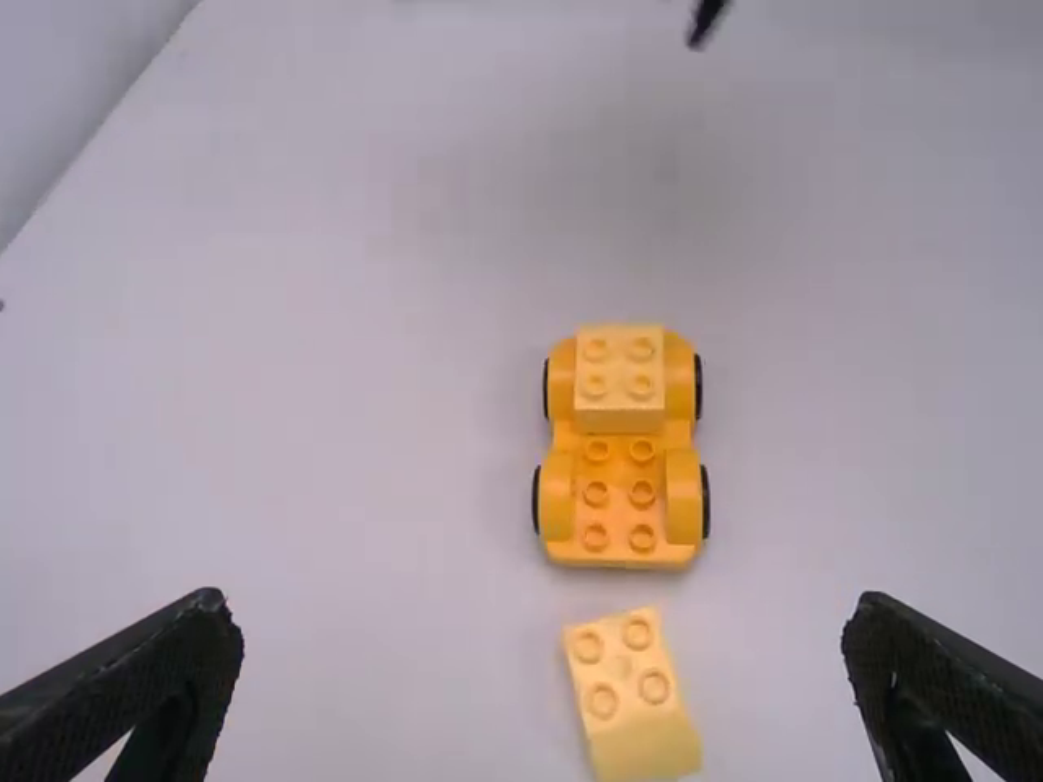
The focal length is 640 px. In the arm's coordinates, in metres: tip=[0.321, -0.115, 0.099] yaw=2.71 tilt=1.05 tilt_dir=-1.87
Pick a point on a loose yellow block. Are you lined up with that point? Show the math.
Loose yellow block: at (633, 693)
Going straight down, the gripper lands at: (623, 719)
Gap right in the picture ≈ 0.003 m
Gap up in the picture ≈ 0.007 m
Picture right, in the arm's axes = (cos(yaw), sin(yaw)) = (cos(2.71), sin(2.71)) = (-0.908, 0.418)
Picture up, in the arm's axes = (-sin(yaw), cos(yaw)) = (-0.418, -0.908)
Move = gap right × picture right + gap up × picture up = 0.003 × (-0.908, 0.418) + 0.007 × (-0.418, -0.908) = (-0.006, -0.005) m
Goal = tip + move = (0.321, -0.115) + (-0.006, -0.005) = (0.315, -0.120) m
Length of the move = √((-0.006)² + (-0.005)²) = 0.008 m
Lined up (within 0.02 m)? 0.008 < 0.02, so yes
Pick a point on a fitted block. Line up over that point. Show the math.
Fitted block: at (620, 378)
Going straight down, the gripper lands at: (623, 719)
Gap right in the picture ≈ 0.009 m
Gap up in the picture ≈ 0.107 m
Picture right, in the arm's axes = (cos(yaw), sin(yaw)) = (cos(2.71), sin(2.71)) = (-0.908, 0.418)
Picture up, in the arm's axes = (-sin(yaw), cos(yaw)) = (-0.418, -0.908)
Move = gap right × picture right + gap up × picture up = 0.009 × (-0.908, 0.418) + 0.107 × (-0.418, -0.908) = (-0.053, -0.093) m
Goal = tip + move = (0.321, -0.115) + (-0.053, -0.093) = (0.268, -0.208) m
Length of the move = √((-0.053)² + (-0.093)²) = 0.107 m
Already lined up (within 0.02 m)? 0.107 ≥ 0.02, so no
